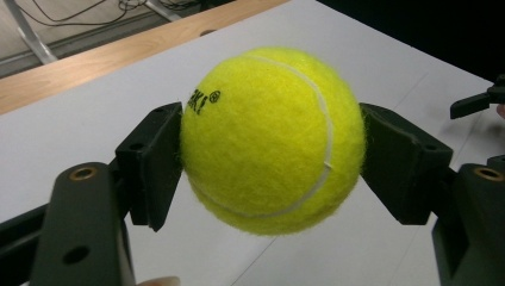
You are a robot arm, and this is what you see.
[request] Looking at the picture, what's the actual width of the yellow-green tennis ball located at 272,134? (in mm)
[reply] Just about 53 millimetres.
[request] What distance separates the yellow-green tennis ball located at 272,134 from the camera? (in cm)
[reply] About 6.2 centimetres.
